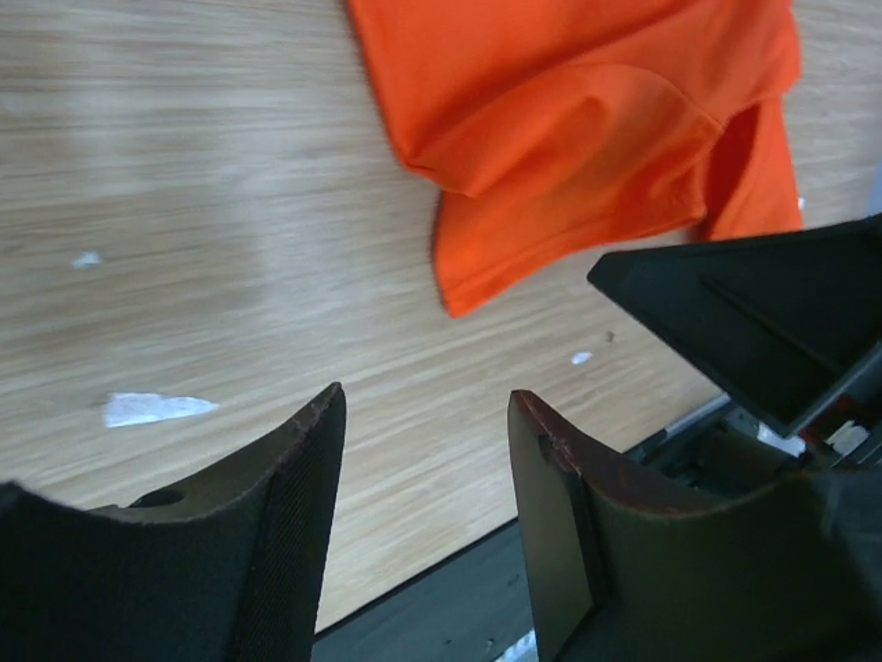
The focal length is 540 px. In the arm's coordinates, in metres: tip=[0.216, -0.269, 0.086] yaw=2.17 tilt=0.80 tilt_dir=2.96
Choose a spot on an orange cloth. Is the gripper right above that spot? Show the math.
Orange cloth: pixel (573, 124)
Spot straight below the gripper: (310, 325)
Error right in the picture ≈ 0.103 m
Error up in the picture ≈ 0.073 m
Picture right, in the arm's axes = (cos(yaw), sin(yaw)) = (cos(2.17), sin(2.17)) = (-0.564, 0.826)
Picture up, in the arm's axes = (-sin(yaw), cos(yaw)) = (-0.826, -0.564)
Move = error right × picture right + error up × picture up = 0.103 × (-0.564, 0.826) + 0.073 × (-0.826, -0.564) = (-0.118, 0.044) m
New position = tip + move = (0.216, -0.269) + (-0.118, 0.044) = (0.098, -0.225) m
Length of the move = √((-0.118)² + 0.044²) = 0.126 m
Lined up (within 0.02 m)? 0.126 ≥ 0.02, so no
